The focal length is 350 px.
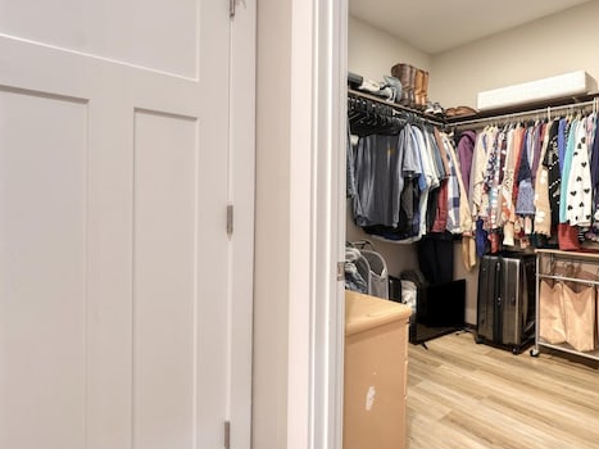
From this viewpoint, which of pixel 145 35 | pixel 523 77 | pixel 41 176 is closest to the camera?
pixel 41 176

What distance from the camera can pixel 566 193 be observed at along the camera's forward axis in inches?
105

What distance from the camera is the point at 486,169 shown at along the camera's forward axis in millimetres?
3027

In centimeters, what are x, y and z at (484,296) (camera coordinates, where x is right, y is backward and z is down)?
(145, -306, 57)

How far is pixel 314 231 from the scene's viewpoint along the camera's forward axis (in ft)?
3.45

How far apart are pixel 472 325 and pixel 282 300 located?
294 cm

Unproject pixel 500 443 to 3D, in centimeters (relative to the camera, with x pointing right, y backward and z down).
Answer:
(94, -186, 104)

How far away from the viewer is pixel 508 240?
9.69 feet

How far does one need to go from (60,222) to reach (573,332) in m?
3.29

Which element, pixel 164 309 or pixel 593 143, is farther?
pixel 593 143

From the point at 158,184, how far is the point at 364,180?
2088 millimetres

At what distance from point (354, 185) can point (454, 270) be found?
1466 mm

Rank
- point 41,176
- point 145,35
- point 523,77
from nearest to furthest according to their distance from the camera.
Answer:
point 41,176, point 145,35, point 523,77

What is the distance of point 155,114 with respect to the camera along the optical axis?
3.17 feet

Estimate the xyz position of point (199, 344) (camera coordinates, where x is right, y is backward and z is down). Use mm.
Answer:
(-328, -1111, 383)

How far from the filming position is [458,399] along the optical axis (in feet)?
7.32

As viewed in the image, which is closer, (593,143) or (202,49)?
(202,49)

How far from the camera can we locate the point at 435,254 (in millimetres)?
3519

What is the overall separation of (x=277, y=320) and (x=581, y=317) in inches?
103

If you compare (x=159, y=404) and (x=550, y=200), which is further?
(x=550, y=200)

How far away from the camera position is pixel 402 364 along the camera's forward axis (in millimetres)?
1483

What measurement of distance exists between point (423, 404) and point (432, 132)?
6.62ft

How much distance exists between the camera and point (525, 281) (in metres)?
2.96
